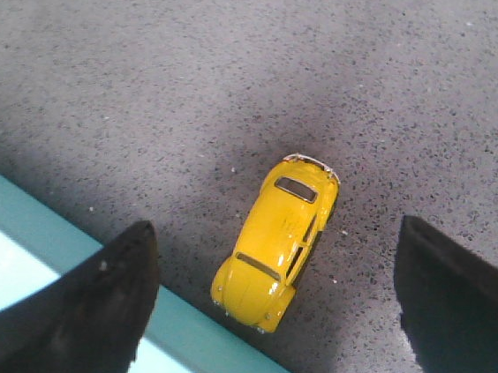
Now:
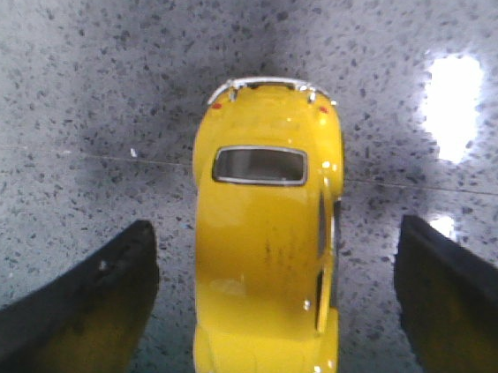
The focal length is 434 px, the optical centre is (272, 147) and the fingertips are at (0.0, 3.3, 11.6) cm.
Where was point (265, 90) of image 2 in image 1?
[311, 164]
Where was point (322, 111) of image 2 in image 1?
[332, 183]
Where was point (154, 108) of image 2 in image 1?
[254, 153]
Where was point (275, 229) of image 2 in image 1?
[292, 214]
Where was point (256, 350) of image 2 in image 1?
[252, 277]
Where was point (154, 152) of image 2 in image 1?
[242, 173]
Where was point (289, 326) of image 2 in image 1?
[275, 265]
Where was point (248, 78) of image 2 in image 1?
[305, 156]
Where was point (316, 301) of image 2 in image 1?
[292, 261]
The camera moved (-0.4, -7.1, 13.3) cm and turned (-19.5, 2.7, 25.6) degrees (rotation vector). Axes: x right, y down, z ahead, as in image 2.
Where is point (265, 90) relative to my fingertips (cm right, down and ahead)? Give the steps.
Same point in image 1: (311, 164)
Lens distortion: small
Corrected for the turn = (311, 164) rotated by (19.5, -2.7, -25.6) degrees = (262, 2)
Shift in y = 2 - 90 = -88 px
Pixels from centre = 2 - 147 = -145 px
Depth = (focal length · move down - pixels from centre · move ahead) / shift = (434 · (-7.1) - (-145) · 13.3) / (-88) = (-3081.4 - (-1928.5)) / (-88) = -1152.9 / (-88) = 13.1 cm
Right of the camera = (x - centre x) · depth / focal length = (265 - 272) · 13.1 / 434 = -0.2 cm
Down from the camera = (y - centre y) · depth / focal length = (90 - 147) · 13.1 / 434 = -1.7 cm
Offset = (right, down, depth) - fingertips = (-0.2, -1.7, 13.1) - (0.0, 3.3, 11.6) = (-0.2, -5.0, 1.5) cm
Between the fingers? no
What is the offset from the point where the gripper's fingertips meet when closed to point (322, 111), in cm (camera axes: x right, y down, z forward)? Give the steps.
Same point in image 1: (332, 183)
Lens distortion: small
Corrected for the turn = (332, 183) rotated by (19.5, -2.7, -25.6) degrees = (290, 11)
Shift in y = 11 - 111 = -100 px
Pixels from centre = 11 - 147 = -136 px
Depth = (focal length · move down - pixels from centre · move ahead) / shift = (434 · (-7.1) - (-136) · 13.3) / (-100) = (-3081.4 - (-1808.8)) / (-100) = -1272.6 / (-100) = 12.7 cm
Right of the camera = (x - centre x) · depth / focal length = (322 - 272) · 12.7 / 434 = 1.5 cm
Down from the camera = (y - centre y) · depth / focal length = (111 - 147) · 12.7 / 434 = -1.1 cm
Offset = (right, down, depth) - fingertips = (1.5, -1.1, 12.7) - (0.0, 3.3, 11.6) = (1.5, -4.4, 1.1) cm
Between the fingers? no
